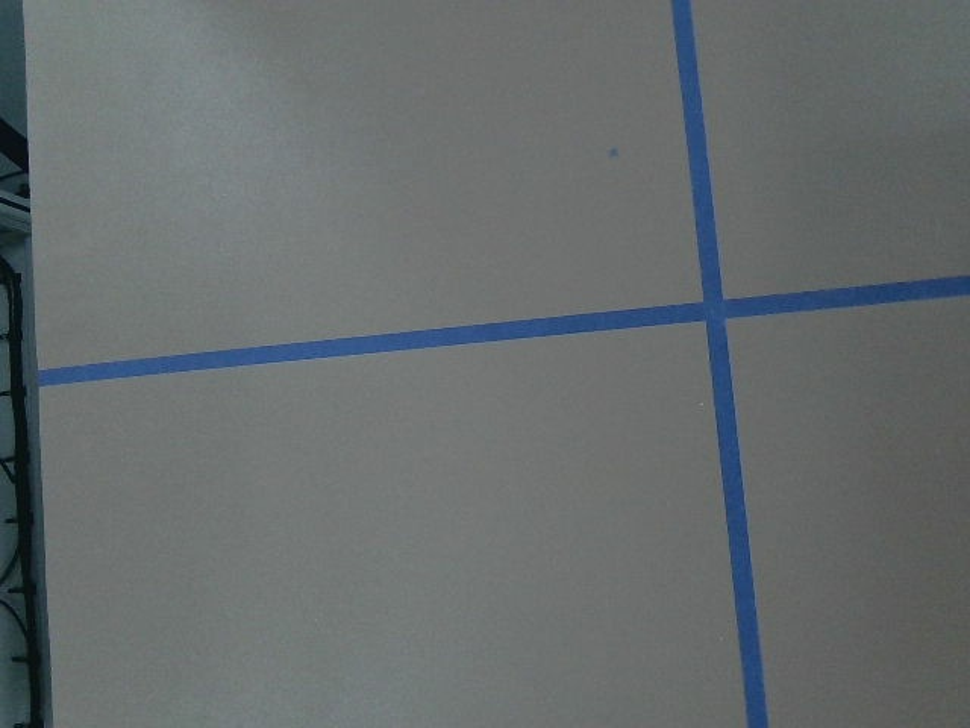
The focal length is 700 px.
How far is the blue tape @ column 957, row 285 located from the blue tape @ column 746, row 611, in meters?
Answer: 0.196
